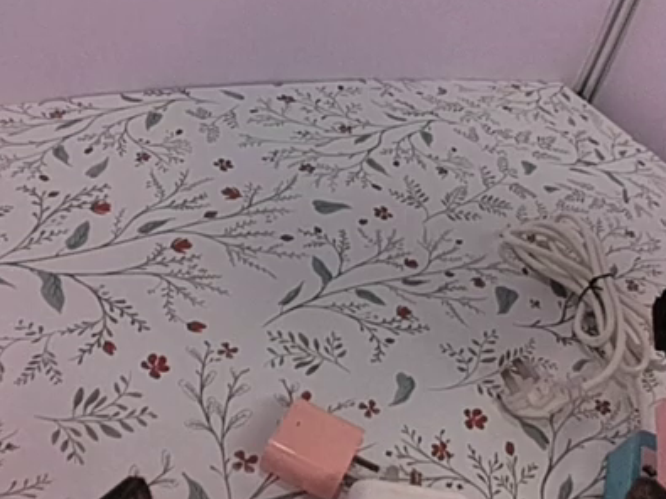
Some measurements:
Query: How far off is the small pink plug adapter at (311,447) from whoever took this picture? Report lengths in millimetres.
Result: ~280 mm
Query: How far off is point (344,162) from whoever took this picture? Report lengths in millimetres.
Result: ~526 mm
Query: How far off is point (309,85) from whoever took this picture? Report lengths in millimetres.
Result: ~629 mm
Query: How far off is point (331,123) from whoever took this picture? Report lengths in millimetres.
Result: ~578 mm
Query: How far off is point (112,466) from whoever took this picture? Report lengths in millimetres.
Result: ~275 mm
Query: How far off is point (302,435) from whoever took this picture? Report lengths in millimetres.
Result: ~284 mm
